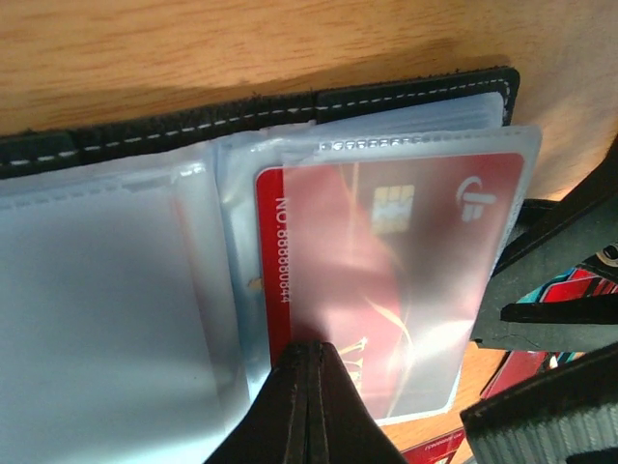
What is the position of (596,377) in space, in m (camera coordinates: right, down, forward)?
(0.045, 0.023, 0.059)

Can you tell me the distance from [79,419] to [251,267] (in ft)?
0.156

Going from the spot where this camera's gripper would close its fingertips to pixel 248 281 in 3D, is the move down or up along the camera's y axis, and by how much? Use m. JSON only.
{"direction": "up", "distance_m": 0.023}

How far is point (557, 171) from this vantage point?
0.128 m

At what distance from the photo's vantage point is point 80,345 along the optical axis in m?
0.070

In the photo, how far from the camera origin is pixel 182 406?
8.8 centimetres

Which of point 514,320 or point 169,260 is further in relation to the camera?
point 514,320

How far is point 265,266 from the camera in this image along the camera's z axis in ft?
0.254

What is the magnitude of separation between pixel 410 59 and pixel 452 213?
0.034 m

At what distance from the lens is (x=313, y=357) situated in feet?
0.276

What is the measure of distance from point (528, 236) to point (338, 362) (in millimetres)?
58

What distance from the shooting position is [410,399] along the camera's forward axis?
0.115 m

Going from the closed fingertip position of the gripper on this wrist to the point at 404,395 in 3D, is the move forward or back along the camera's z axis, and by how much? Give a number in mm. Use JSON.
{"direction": "forward", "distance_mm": 18}

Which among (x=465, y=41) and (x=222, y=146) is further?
(x=465, y=41)

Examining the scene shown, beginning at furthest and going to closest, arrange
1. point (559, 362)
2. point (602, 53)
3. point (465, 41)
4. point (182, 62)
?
point (559, 362) > point (602, 53) > point (465, 41) > point (182, 62)

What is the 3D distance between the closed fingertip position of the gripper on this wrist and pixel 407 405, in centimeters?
4.3

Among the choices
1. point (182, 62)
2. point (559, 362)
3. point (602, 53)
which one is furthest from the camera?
point (559, 362)

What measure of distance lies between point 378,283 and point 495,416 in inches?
1.36

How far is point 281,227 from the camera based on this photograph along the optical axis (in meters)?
0.074

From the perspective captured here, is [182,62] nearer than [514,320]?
Yes

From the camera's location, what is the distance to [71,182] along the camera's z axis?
5.7cm

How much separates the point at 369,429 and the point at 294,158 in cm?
4.6

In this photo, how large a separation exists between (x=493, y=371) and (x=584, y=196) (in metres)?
0.123

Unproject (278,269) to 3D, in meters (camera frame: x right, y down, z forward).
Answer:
(-0.006, 0.008, 0.079)

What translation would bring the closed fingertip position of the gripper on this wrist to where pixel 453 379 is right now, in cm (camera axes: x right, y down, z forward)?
(4.3, 1.1, 1.6)

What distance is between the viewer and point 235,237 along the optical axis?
0.238 ft

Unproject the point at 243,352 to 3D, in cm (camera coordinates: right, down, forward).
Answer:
(-1.5, 2.9, 9.0)
